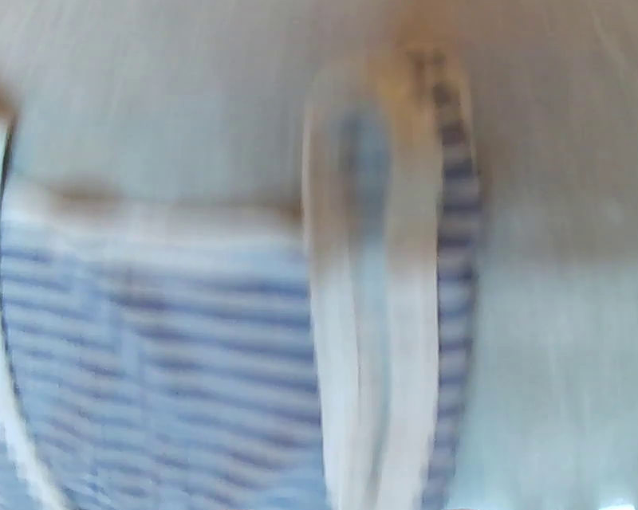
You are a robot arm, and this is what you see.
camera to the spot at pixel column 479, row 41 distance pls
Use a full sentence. Along the camera's viewing axis, the spot at pixel column 479, row 41 is 12.6cm out.
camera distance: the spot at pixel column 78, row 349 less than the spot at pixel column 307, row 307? No
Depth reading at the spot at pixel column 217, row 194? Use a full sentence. The spot at pixel column 217, row 194 lies at roughly 15.1cm from the camera.
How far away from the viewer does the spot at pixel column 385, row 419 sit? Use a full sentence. In camera coordinates, the spot at pixel column 385, row 419 has a depth of 14.6cm.
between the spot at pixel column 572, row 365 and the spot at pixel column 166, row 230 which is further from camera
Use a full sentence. Of the pair the spot at pixel column 572, row 365 and the spot at pixel column 166, row 230, the one farther out is the spot at pixel column 166, row 230.
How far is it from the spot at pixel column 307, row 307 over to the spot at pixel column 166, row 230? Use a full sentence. The distance of the spot at pixel column 307, row 307 from the spot at pixel column 166, row 230 is about 4.9cm.
